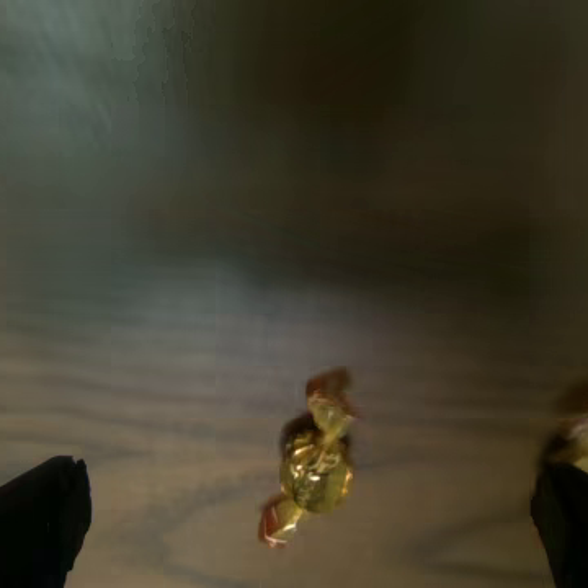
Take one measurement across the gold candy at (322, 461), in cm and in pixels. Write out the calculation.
True size ~ 2.2 cm
Endpoints: (281, 450), (352, 469)
Apparent size = sqrt((352 - 281)**2 + (469 - 450)**2) = 73 px
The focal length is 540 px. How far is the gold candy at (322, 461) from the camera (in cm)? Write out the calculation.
Distance from the camera = focal length * true size / apparent size = 540 * 2.2 / 73 = 16.3 cm
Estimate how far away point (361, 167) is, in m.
0.125
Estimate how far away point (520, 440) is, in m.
0.167
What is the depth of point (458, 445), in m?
0.166
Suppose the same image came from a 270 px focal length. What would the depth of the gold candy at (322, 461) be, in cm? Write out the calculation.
Distance from the camera = focal length * true size / apparent size = 270 * 2.2 / 73 = 8.1 cm
